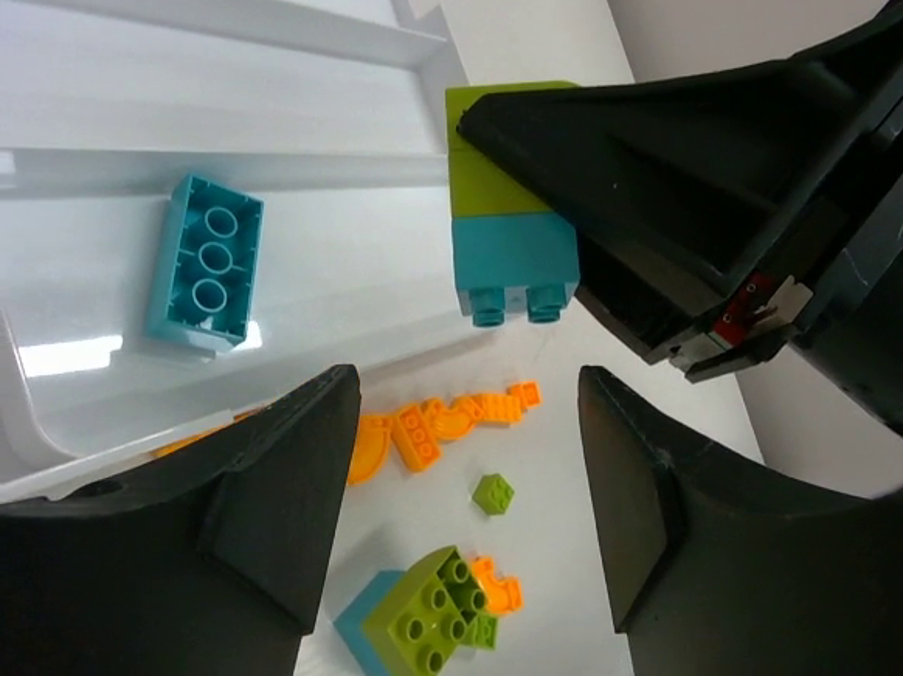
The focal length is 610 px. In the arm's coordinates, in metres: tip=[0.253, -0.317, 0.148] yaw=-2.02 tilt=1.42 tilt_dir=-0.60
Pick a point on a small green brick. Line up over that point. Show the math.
Small green brick: pixel (492, 492)
Spot straight below the gripper: (232, 470)
Gap right in the image ≈ 0.138 m
Gap up in the image ≈ 0.009 m, ignoring height (the point only appears below the landing spot because of the viewpoint)
Image right, in the arm's axes = (cos(yaw), sin(yaw)) = (cos(-2.02), sin(-2.02)) = (-0.434, -0.901)
Image up, in the arm's axes = (-sin(yaw), cos(yaw)) = (0.901, -0.434)
Move = gap right × image right + gap up × image up = 0.138 × (-0.434, -0.901) + 0.009 × (0.901, -0.434) = (-0.052, -0.128) m
Target = tip + move = (0.253, -0.317) + (-0.052, -0.128) = (0.201, -0.445) m
Distance to move = √((-0.052)² + (-0.128)²) = 0.138 m
Lined up before the move (within 0.02 m)? 0.138 ≥ 0.02, so no
